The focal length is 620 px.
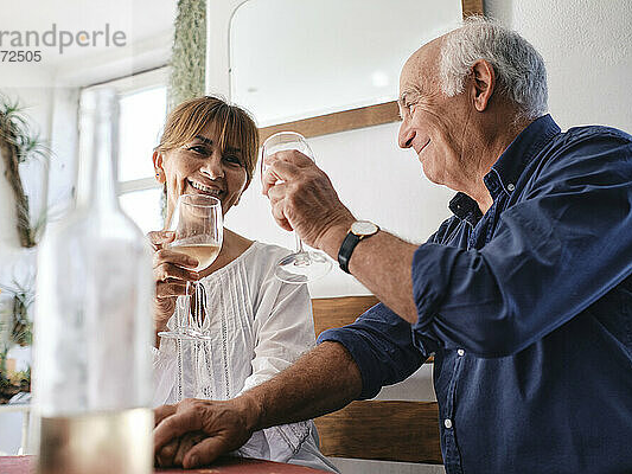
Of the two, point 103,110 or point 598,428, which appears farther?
point 598,428

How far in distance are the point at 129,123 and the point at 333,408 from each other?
2.80 m

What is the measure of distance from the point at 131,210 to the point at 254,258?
1895 millimetres

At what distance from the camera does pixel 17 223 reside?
3.76 m

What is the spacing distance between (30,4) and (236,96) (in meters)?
2.10

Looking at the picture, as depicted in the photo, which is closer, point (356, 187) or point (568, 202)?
point (568, 202)

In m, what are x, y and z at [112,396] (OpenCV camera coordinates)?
(-0.11, 0.09, 0.34)

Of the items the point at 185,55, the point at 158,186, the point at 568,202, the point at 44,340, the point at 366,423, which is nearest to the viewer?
the point at 44,340

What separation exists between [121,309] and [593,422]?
0.87 meters

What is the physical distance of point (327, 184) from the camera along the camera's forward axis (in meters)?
1.03

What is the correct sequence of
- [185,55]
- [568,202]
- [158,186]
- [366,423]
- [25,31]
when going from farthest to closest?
[25,31], [158,186], [185,55], [366,423], [568,202]

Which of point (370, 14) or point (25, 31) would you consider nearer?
point (370, 14)

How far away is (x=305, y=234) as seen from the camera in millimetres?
1012

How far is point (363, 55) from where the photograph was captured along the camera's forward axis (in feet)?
6.42

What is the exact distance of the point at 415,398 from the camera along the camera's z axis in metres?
1.70

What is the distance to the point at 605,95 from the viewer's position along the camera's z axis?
5.28 ft

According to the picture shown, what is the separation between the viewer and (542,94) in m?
1.33

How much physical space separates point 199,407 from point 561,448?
58cm

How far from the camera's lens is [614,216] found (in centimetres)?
93

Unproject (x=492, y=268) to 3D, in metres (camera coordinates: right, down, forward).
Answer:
(0.24, 0.04, 0.86)

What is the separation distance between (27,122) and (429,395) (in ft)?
10.5

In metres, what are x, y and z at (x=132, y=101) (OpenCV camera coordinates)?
(-1.08, -0.80, 3.66)

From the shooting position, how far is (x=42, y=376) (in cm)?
36
